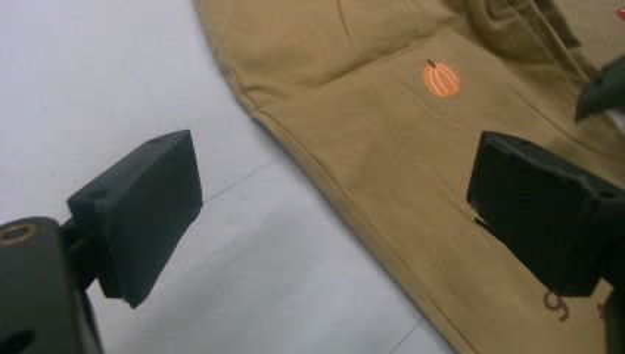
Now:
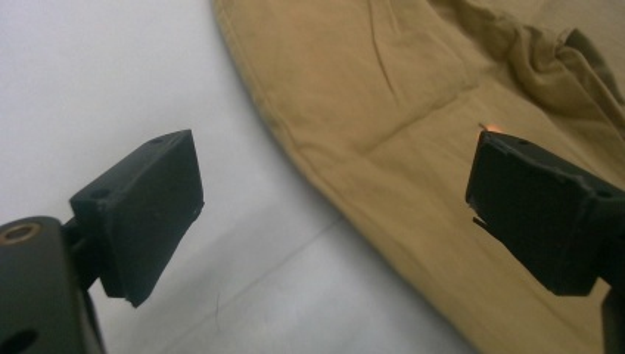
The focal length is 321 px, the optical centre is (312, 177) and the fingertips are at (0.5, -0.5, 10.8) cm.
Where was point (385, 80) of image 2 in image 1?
[343, 27]
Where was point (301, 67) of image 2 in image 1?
[260, 20]
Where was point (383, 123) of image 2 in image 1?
[337, 62]
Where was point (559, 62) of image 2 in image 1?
[511, 8]
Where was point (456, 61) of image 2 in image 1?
[411, 9]
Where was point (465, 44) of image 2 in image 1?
out of view
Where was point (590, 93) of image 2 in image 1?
[539, 36]
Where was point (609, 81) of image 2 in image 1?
[557, 23]
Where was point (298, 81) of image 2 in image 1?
[257, 30]
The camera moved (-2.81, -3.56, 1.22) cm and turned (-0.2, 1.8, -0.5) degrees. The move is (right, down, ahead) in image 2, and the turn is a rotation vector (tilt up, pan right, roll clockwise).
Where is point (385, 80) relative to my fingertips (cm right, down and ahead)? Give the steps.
In image 1: (343, 27)
Lens distortion: small
Without the rotation = (343, 27) rotated by (0.2, -1.8, 0.5) degrees = (334, 26)
Parallax in y = 26 - 80 = -54 px
Pixels from centre = 26 - 177 = -151 px
Depth = (focal length × move down - pixels from centre × move ahead) / parallax = (321 × (-3.56) - (-151) × 1.22) / (-54) = (-1142.76 - (-184.22)) / (-54) = -958.54 / (-54) = 17.8 cm
Right of the camera = (x - centre x) × depth / focal length = (385 - 312) × 17.8 / 321 = 4.0 cm
Down from the camera = (y - centre y) × depth / focal length = (80 - 177) × 17.8 / 321 = -5.4 cm
From the fingertips = (right, down, depth) - fingertips = (4.0, -5.4, 17.8) - (0.5, -0.5, 10.8) = (3.5, -4.9, 7.0) cm
Between the fingers? no
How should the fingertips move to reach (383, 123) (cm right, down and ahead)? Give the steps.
In image 1: (337, 62)
Lens distortion: small
Without the rotation = (337, 62) rotated by (0.2, -1.8, 0.5) degrees = (328, 61)
Parallax in y = 61 - 123 = -62 px
Pixels from centre = 61 - 177 = -116 px
Depth = (focal length × move down - pixels from centre × move ahead) / parallax = (321 × (-3.56) - (-116) × 1.22) / (-62) = (-1142.76 - (-141.52)) / (-62) = -1001.24 / (-62) = 16.1 cm
Right of the camera = (x - centre x) × depth / focal length = (383 - 312) × 16.1 / 321 = 3.6 cm
Down from the camera = (y - centre y) × depth / focal length = (123 - 177) × 16.1 / 321 = -2.7 cm
From the fingertips = (right, down, depth) - fingertips = (3.6, -2.7, 16.1) - (0.5, -0.5, 10.8) = (3.1, -2.2, 5.3) cm
Between the fingers? no
